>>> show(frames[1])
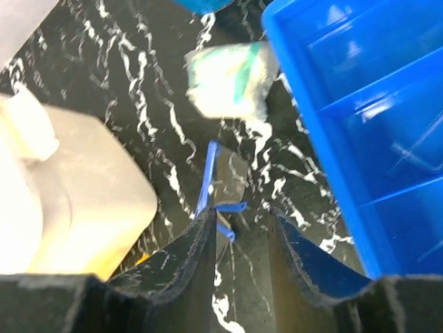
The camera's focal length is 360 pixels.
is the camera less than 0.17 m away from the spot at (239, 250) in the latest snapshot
No.

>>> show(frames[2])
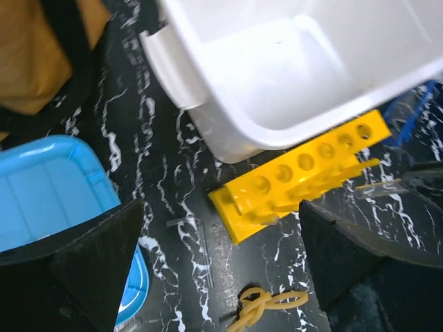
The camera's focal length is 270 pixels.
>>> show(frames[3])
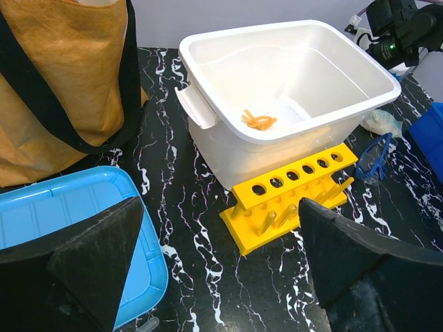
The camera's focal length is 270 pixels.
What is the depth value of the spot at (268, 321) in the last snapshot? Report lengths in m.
0.373

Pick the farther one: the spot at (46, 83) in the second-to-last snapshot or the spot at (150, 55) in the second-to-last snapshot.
spot at (46, 83) in the second-to-last snapshot

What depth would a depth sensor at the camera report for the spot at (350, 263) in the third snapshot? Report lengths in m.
0.090

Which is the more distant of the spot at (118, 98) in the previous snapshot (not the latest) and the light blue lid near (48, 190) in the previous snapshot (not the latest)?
spot at (118, 98) in the previous snapshot (not the latest)

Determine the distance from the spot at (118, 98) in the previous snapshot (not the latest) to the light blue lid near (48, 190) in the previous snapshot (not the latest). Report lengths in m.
0.150

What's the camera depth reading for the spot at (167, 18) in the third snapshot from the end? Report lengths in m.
0.447

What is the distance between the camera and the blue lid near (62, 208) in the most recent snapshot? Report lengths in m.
0.405

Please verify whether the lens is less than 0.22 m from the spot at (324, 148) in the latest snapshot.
No.

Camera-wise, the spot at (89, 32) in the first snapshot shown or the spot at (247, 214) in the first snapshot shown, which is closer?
spot at (247, 214) in the first snapshot shown

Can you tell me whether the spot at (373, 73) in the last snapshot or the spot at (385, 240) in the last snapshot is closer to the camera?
spot at (385, 240) in the last snapshot

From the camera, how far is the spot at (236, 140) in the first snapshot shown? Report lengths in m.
0.392

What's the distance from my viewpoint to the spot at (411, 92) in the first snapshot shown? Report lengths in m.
0.295

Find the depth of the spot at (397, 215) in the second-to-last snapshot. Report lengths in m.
0.430

